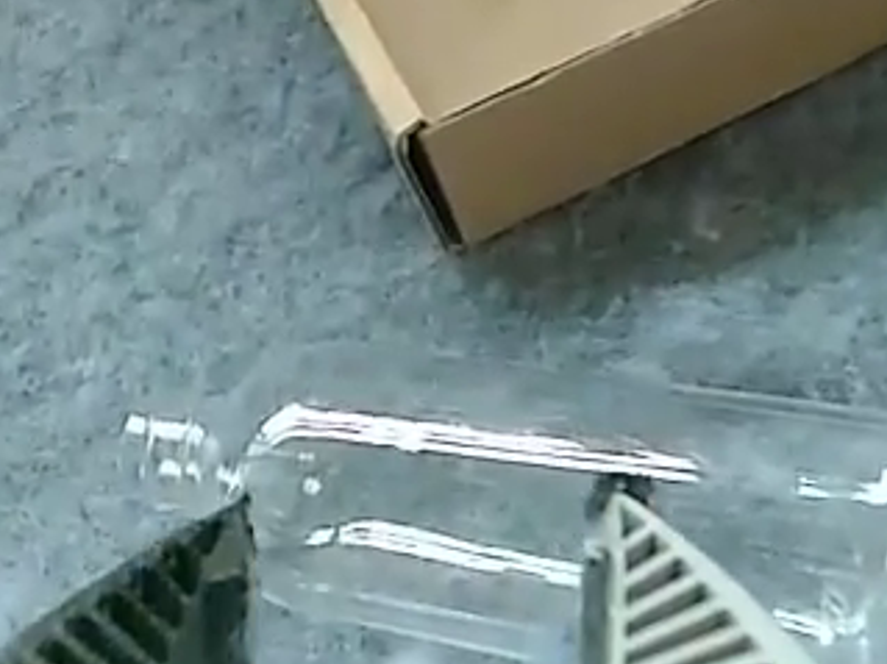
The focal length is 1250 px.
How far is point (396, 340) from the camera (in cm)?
21.7
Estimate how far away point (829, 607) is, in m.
0.18
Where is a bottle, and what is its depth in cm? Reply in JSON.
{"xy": [424, 487], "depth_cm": 20.6}
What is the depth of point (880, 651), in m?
0.18
